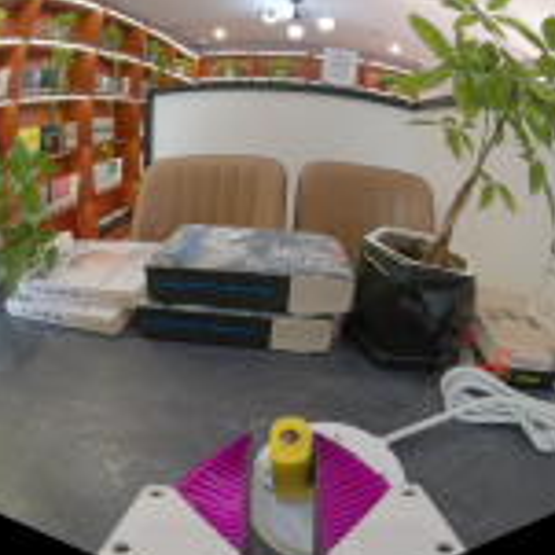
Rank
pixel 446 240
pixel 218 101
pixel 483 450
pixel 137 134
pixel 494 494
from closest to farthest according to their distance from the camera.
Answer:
1. pixel 494 494
2. pixel 483 450
3. pixel 446 240
4. pixel 218 101
5. pixel 137 134

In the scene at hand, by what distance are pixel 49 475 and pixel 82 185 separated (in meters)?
2.559

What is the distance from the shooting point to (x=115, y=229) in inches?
109.51

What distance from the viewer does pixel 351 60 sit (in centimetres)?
115.9

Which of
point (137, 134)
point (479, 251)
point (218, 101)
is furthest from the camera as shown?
point (137, 134)

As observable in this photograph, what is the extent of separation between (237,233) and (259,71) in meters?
4.596

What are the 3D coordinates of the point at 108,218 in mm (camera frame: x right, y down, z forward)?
(-1556, -581, 2660)

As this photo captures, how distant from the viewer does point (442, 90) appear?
11.417ft

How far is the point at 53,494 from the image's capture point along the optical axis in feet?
0.478

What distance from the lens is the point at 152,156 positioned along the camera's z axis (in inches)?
51.93

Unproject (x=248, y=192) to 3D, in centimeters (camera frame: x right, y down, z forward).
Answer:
(-7.4, -21.6, 79.8)

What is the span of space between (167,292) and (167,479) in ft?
0.588

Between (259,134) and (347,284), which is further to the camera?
(259,134)

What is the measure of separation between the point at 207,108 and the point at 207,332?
1.223m

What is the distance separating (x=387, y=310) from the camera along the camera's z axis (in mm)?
289

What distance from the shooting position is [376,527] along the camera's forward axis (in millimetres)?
69

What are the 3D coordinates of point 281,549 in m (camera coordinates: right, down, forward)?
(0.002, 0.153, 0.134)

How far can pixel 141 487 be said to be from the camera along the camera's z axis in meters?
0.172

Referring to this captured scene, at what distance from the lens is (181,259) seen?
310 millimetres

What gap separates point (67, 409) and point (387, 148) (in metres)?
1.374

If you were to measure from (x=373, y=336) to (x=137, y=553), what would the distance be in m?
0.286

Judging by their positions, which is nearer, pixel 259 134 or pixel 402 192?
pixel 402 192

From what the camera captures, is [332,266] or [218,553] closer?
[218,553]
